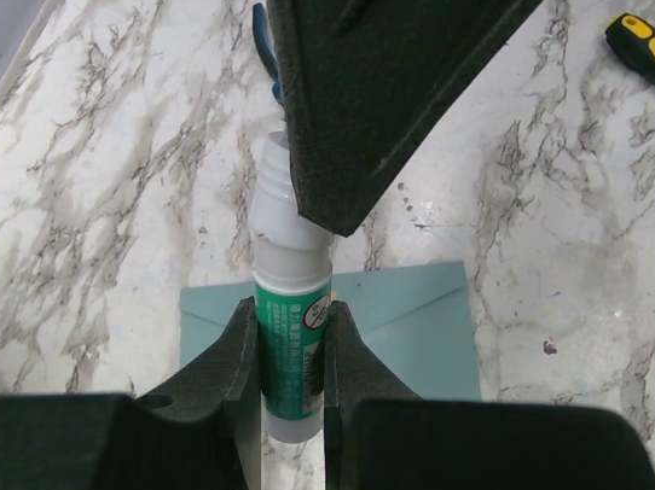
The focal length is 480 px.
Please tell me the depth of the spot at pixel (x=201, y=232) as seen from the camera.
Its depth is about 39.6 cm.

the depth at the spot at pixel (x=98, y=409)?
It's 3.2 cm away.

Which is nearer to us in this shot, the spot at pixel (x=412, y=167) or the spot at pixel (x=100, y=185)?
The spot at pixel (x=412, y=167) is nearer.

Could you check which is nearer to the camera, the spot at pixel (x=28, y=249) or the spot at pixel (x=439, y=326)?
That's the spot at pixel (x=439, y=326).

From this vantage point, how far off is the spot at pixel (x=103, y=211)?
The spot at pixel (x=103, y=211) sits about 42.4 cm away.

